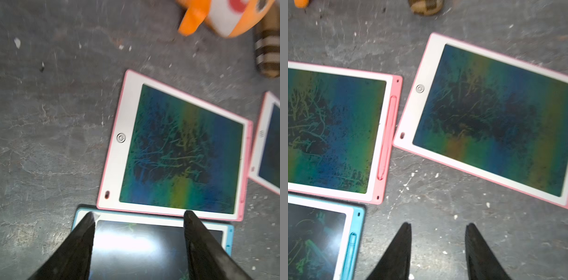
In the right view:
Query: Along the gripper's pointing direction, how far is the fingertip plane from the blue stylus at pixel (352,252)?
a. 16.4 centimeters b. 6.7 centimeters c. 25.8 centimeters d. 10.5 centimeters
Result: b. 6.7 centimeters
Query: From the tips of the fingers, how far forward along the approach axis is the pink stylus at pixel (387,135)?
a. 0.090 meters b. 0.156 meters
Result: b. 0.156 meters
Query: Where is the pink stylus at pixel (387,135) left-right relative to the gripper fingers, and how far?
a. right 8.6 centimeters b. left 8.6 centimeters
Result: b. left 8.6 centimeters
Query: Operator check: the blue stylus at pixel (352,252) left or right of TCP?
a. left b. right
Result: a. left
